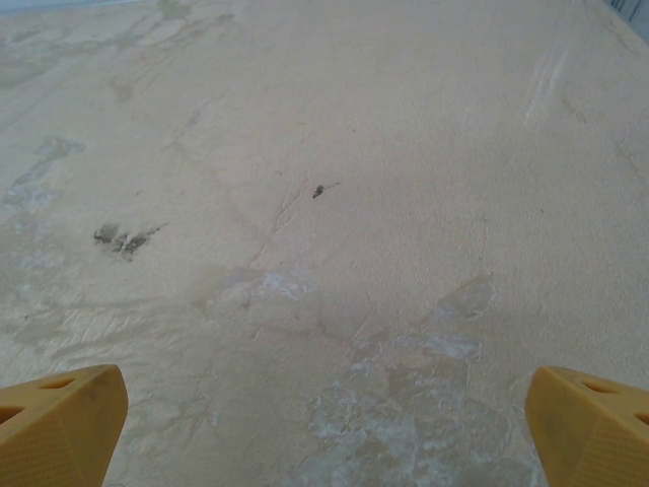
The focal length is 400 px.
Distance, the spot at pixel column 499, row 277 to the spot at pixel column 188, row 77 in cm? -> 23.6 cm
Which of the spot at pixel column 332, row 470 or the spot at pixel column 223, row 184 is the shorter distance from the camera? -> The spot at pixel column 332, row 470
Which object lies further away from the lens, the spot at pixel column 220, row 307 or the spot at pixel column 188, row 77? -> The spot at pixel column 188, row 77
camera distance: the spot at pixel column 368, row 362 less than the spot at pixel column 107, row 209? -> Yes
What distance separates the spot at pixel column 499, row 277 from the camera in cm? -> 16.7 cm
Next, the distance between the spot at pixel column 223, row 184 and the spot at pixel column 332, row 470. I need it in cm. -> 14.4 cm
